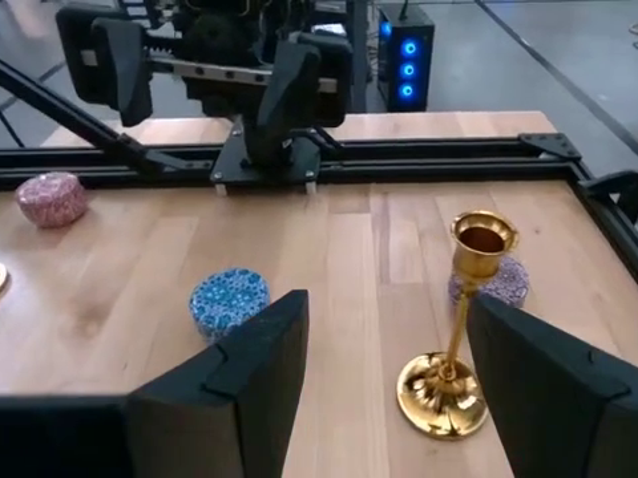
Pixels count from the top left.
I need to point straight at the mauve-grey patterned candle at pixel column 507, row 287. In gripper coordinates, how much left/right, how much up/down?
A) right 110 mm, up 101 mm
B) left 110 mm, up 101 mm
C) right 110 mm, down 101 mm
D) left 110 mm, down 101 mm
C
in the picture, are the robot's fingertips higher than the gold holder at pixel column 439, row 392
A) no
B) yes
B
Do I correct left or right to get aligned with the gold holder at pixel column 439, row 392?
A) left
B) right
B
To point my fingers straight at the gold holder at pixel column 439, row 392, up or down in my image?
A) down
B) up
A
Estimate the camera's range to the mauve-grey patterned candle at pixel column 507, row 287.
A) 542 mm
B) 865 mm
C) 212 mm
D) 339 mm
D
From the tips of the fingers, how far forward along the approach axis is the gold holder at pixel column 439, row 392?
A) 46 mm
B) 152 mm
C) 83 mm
B
